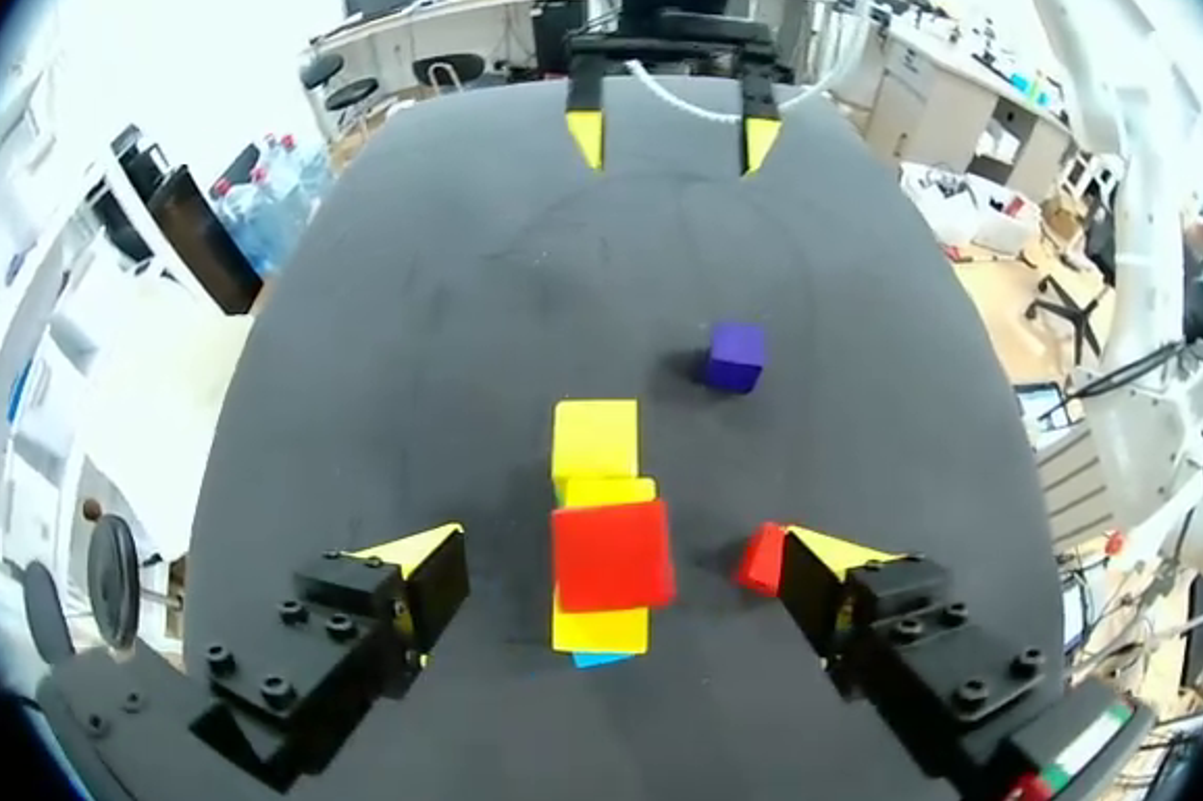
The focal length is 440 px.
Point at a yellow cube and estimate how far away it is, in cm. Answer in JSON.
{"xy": [594, 446], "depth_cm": 15.8}
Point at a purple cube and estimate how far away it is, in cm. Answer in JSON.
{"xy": [737, 354], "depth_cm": 24.9}
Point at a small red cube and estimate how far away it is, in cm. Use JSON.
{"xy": [612, 550], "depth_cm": 11.2}
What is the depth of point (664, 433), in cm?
25.7
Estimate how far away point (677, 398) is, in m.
0.269
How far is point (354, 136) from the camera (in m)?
2.046
